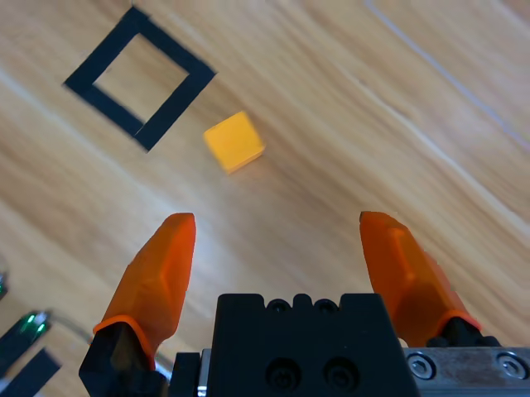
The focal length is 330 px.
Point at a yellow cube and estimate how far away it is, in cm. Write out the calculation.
Pixel: (234, 141)
Edges: (213, 155), (255, 130)
Apparent span = sqrt((255 - 213)^2 + (155 - 130)^2) = 49 px
Actual span: about 4.2 cm
Distance = focal length * actual span / apparent span = 330 * 4.2 / 49 = 28.3 cm
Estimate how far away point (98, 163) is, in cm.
30.4
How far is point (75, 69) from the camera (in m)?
0.303
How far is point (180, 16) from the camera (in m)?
0.312
